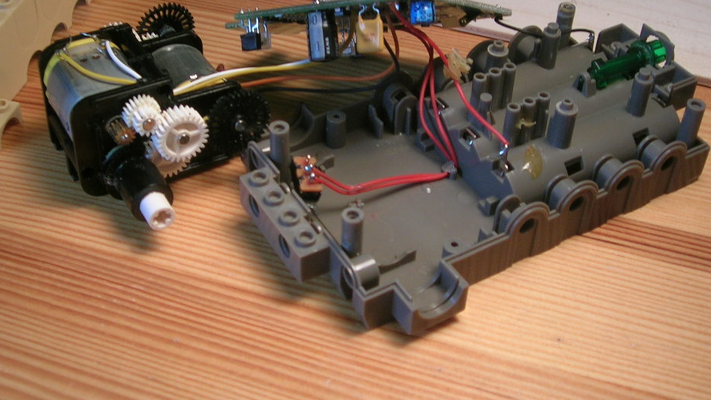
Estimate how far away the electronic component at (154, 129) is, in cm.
28.0
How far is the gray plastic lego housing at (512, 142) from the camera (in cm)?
27.3
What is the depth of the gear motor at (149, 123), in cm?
28.0
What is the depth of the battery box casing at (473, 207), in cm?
27.3
